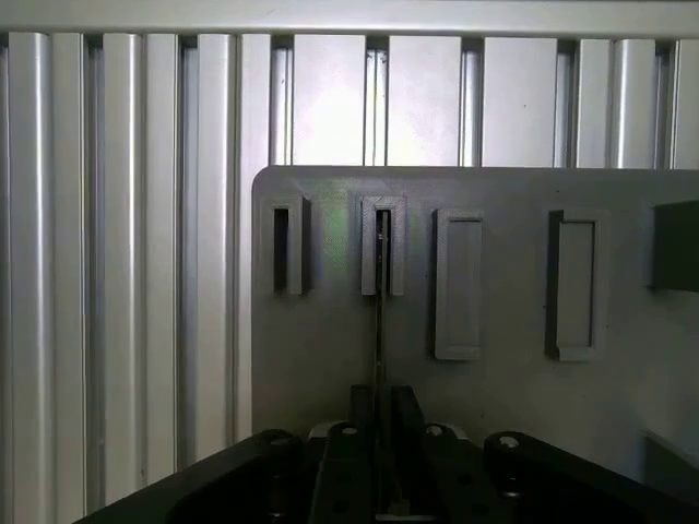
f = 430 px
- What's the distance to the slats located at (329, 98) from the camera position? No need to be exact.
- I'd say 18 centimeters.
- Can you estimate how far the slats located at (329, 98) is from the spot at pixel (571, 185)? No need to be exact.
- It comes to 10 centimeters.
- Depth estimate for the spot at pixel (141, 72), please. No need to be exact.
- Estimated at 18 centimeters.
